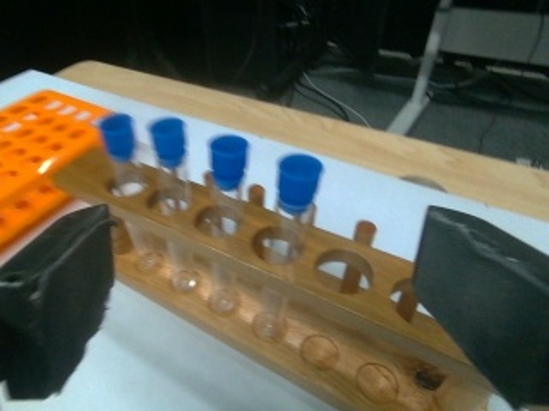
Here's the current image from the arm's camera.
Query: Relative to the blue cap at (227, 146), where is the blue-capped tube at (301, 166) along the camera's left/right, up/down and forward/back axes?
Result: Right by 2.7 centimetres, down by 0.9 centimetres, back by 1.3 centimetres.
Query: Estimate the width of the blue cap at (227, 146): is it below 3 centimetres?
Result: Yep.
